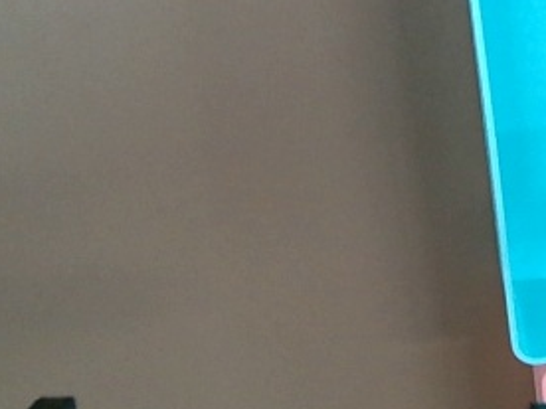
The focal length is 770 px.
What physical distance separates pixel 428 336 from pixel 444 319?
0.72 inches

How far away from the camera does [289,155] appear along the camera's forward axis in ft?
1.760

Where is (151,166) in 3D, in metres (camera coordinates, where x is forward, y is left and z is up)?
(0.553, 0.084, 0.027)

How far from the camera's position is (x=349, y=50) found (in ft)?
1.670

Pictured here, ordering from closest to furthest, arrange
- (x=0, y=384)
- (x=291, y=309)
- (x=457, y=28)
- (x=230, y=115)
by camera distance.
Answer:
(x=457, y=28) → (x=230, y=115) → (x=291, y=309) → (x=0, y=384)

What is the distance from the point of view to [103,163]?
556mm

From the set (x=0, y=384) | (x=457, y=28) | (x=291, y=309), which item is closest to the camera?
(x=457, y=28)

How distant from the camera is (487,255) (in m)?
0.540

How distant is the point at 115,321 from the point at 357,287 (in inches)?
7.15

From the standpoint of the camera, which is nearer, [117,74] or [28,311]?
[117,74]

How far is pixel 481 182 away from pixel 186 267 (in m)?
0.221

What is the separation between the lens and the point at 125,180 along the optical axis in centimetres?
55.8

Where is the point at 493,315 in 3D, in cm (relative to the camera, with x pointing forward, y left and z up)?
(55.3, -16.1, -8.1)

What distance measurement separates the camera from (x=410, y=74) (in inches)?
20.00

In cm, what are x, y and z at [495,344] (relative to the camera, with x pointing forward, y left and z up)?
(56.0, -16.5, -10.4)

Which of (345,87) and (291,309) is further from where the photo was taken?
(291,309)

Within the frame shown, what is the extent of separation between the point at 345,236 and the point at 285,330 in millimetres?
87

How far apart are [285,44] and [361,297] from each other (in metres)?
0.191

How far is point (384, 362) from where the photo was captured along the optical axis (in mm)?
576

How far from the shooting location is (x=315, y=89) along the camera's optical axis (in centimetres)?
52.0

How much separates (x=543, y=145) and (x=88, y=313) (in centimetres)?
35.3

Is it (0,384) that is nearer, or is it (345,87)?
(345,87)

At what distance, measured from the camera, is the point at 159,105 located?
0.538 meters
